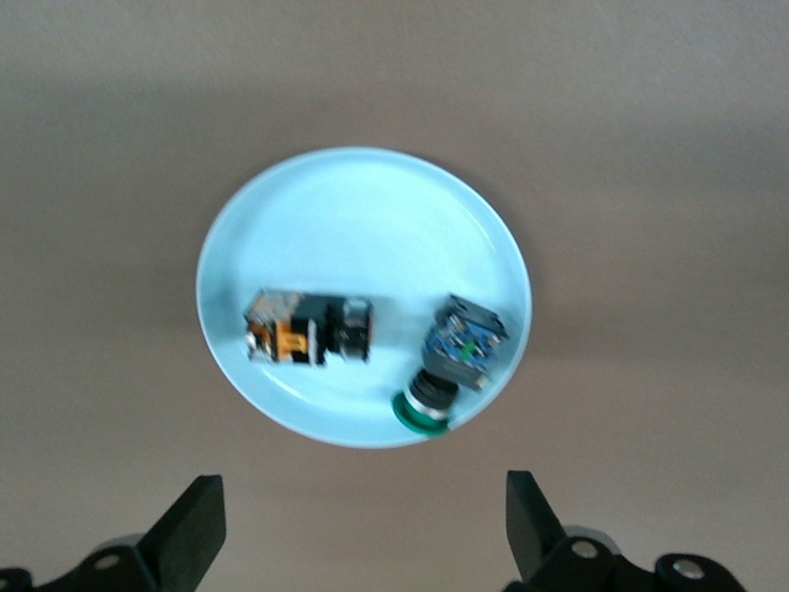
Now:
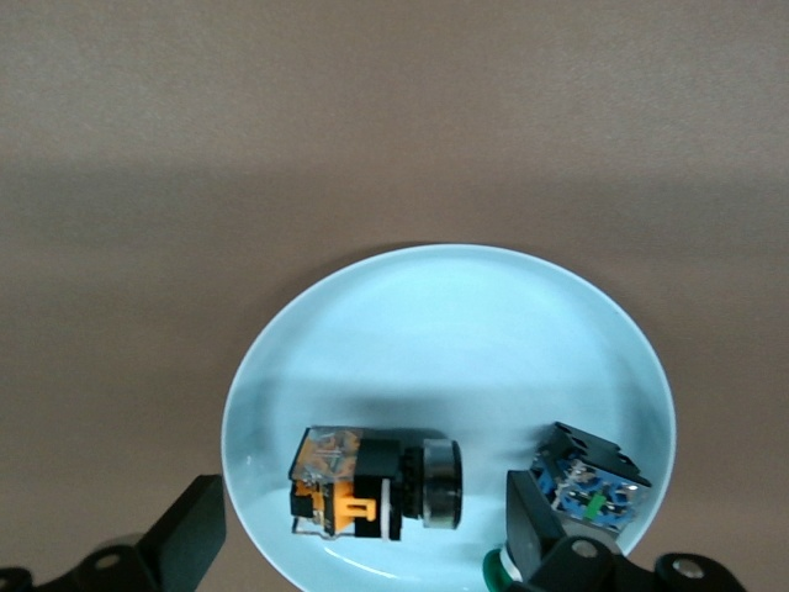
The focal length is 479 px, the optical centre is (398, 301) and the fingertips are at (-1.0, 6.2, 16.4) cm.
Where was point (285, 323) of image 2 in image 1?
[242, 206]
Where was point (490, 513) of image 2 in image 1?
[399, 362]
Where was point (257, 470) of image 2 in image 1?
[224, 320]
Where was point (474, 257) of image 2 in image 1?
[385, 160]
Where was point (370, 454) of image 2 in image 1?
[304, 304]
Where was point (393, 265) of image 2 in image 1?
[326, 164]
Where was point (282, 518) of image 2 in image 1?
[242, 352]
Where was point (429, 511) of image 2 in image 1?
[345, 349]
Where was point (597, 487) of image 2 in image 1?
[469, 337]
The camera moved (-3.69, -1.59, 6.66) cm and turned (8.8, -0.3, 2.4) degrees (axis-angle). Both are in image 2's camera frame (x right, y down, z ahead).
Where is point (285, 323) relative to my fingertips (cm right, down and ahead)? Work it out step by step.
In image 1: (242, 206)
Lens distortion: small
Corrected for the turn = (242, 206) rotated by (-8.8, 0.3, -2.4) degrees = (245, 287)
Disparity in x = 245 - 285 = -40 px
Pixels from centre = 245 - 398 = -153 px
Depth = (focal length * move right - pixels from centre * move ahead) / disparity = (479 * (-3.69) - (-153) * 6.66) / (-40) = (-1767.51 - (-1018.98)) / (-40) = -748.53 / (-40) = 18.7 cm
Right of the camera = (x - centre x) * depth / focal length = (285 - 398) * 18.7 / 479 = -4.4 cm
Down from the camera = (y - centre y) * depth / focal length = (323 - 301) * 18.7 / 479 = 0.9 cm
Offset = (right, down, depth) - fingertips = (-4.4, 0.9, 18.7) - (-1.0, 6.2, 16.4) = (-3.4, -5.3, 2.3) cm
Between the fingers? no
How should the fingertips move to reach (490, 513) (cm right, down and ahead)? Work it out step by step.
In image 1: (399, 362)
Lens distortion: small
Corrected for the turn = (399, 362) rotated by (-8.8, 0.3, -2.4) degrees = (406, 439)
Disparity in x = 406 - 490 = -84 px
Pixels from centre = 406 - 398 = 8 px
Depth = (focal length * move right - pixels from centre * move ahead) / disparity = (479 * (-3.69) - 8 * 6.66) / (-84) = (-1767.51 - 53.28) / (-84) = -1820.79 / (-84) = 21.7 cm
Right of the camera = (x - centre x) * depth / focal length = (490 - 398) * 21.7 / 479 = 4.2 cm
Down from the camera = (y - centre y) * depth / focal length = (513 - 301) * 21.7 / 479 = 9.6 cm
Offset = (right, down, depth) - fingertips = (4.2, 9.6, 21.7) - (-1.0, 6.2, 16.4) = (5.2, 3.4, 5.3) cm
Between the fingers? no
